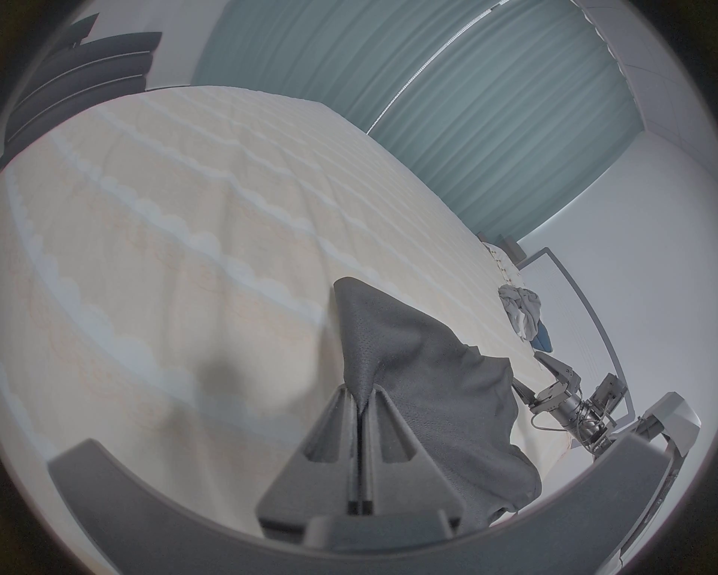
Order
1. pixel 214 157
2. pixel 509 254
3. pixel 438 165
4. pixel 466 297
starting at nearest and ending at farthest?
pixel 214 157 < pixel 466 297 < pixel 438 165 < pixel 509 254

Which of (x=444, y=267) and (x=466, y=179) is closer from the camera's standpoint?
(x=444, y=267)

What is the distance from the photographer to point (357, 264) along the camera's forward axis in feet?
0.652

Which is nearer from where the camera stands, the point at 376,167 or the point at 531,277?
the point at 376,167

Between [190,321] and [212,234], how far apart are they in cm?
6.5

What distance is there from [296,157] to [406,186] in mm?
483

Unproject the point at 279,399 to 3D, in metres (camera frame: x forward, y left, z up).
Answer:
(0.089, 0.041, -0.059)

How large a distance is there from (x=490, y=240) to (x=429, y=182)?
34.38 inches

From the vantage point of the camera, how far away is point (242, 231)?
0.428 ft

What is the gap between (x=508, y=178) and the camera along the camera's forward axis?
120.0 cm

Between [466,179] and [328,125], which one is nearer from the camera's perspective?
[328,125]

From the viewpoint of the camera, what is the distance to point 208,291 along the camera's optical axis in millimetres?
95

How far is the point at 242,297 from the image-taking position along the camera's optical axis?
0.109 m

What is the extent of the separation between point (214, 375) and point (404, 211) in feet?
1.435

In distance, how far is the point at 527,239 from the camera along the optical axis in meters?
1.509

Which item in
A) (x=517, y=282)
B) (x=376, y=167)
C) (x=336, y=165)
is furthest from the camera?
(x=517, y=282)

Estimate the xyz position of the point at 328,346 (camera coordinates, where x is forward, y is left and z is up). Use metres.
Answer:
(0.128, 0.020, -0.040)

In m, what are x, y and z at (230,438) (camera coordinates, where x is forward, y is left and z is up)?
(0.065, 0.058, -0.068)

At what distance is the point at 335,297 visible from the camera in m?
0.156

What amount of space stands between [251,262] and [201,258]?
3.3 centimetres

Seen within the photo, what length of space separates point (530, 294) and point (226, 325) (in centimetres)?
96.0

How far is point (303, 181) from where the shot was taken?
0.222m

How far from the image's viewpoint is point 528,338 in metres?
0.567
